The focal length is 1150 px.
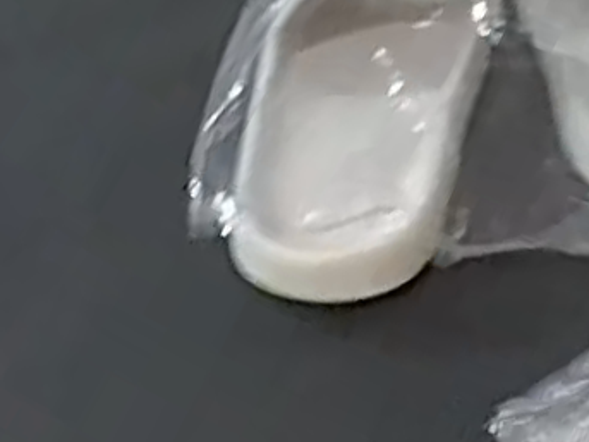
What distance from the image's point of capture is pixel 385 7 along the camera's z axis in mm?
597

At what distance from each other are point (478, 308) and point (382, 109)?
116mm

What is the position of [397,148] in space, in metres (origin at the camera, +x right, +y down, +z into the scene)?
(0.046, -0.032, 0.507)

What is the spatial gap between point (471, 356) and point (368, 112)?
0.440 ft

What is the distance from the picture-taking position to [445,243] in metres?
0.473

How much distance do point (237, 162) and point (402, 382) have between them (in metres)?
0.121

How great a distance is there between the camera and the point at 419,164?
1.634ft

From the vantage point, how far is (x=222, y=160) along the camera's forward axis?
49.9 centimetres

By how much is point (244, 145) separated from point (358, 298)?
94 mm

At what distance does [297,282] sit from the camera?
1.545ft

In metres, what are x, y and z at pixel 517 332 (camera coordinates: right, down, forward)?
(0.089, 0.045, 0.456)

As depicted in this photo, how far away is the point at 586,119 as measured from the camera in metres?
0.514

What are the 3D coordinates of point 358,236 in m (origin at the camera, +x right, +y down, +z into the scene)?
(0.026, 0.006, 0.474)

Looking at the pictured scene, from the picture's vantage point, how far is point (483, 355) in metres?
0.456

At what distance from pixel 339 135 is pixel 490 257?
3.77 inches

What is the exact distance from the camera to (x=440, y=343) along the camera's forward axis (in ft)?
1.509

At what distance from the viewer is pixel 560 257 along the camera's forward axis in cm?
47.0

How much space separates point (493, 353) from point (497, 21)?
166 mm
